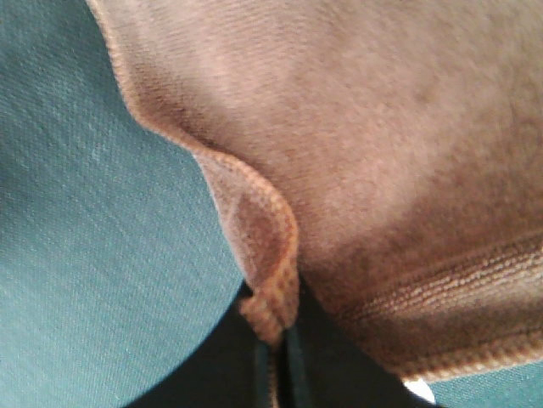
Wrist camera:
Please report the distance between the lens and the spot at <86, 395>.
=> Approximately 10.1 in.
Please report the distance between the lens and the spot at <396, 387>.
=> Approximately 2.5 in.
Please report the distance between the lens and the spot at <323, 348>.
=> Approximately 3.0 in.
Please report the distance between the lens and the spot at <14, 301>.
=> Approximately 8.6 in.
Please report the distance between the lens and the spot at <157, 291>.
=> Approximately 8.1 in.
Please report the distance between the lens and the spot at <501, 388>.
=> Approximately 8.2 in.
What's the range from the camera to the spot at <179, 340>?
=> Roughly 8.7 in.
